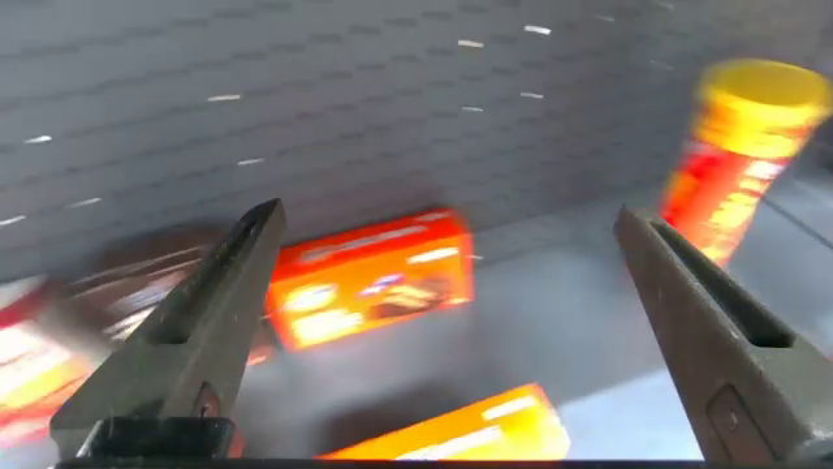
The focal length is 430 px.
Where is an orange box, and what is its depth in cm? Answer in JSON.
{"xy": [366, 278], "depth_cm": 36.8}
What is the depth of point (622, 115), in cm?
41.4
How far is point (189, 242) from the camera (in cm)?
33.4
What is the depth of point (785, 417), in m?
0.065
